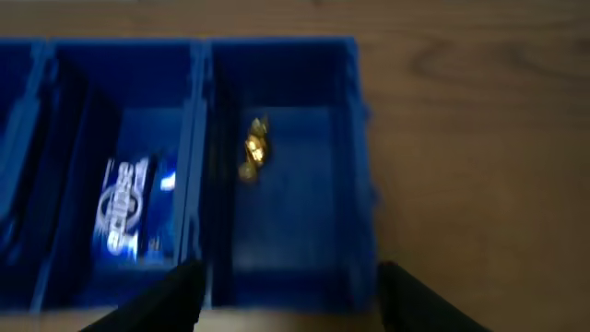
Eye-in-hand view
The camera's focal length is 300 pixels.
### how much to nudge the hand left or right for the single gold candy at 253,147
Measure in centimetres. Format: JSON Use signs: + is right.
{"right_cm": -3.5}

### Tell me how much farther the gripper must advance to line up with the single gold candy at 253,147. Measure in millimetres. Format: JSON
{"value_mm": 149}

